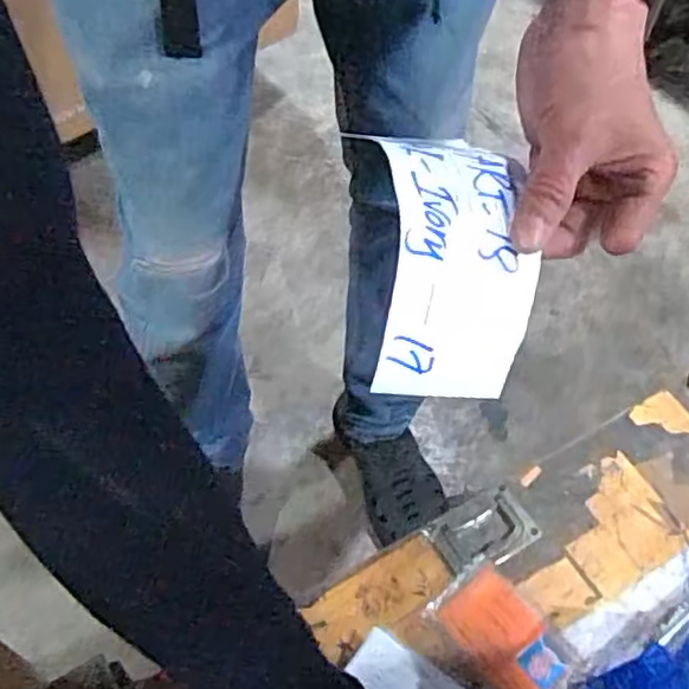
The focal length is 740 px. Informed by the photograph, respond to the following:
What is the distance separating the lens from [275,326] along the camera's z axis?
1.141 meters

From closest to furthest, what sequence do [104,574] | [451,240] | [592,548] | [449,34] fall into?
1. [104,574]
2. [451,240]
3. [592,548]
4. [449,34]

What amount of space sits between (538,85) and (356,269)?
0.474m

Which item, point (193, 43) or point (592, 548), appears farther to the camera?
point (592, 548)

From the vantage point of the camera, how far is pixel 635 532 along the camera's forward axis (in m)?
0.554

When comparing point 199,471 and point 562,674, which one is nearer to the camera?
point 199,471

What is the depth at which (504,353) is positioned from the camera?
373mm

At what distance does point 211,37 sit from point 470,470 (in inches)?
27.65

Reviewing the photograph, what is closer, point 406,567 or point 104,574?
point 104,574

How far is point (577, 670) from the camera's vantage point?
0.491 meters

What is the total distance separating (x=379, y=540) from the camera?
91.2 centimetres

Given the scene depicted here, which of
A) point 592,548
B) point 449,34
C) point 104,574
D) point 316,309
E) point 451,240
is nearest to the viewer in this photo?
point 104,574

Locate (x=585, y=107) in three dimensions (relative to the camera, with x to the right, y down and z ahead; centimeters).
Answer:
(10.9, -10.7, 34.0)

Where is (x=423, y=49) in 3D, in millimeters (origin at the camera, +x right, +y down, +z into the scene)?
(64, -240, 606)

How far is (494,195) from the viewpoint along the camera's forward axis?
366mm

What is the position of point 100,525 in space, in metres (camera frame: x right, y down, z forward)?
(-0.100, 0.074, 0.297)

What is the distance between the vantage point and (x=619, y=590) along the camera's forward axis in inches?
20.74

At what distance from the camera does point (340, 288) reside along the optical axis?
119.5 centimetres

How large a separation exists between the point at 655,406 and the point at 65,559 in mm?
499

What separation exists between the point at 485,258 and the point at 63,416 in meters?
0.202

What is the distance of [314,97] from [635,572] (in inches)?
44.59

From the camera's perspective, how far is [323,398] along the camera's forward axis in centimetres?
107.8

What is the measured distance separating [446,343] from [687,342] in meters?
0.961
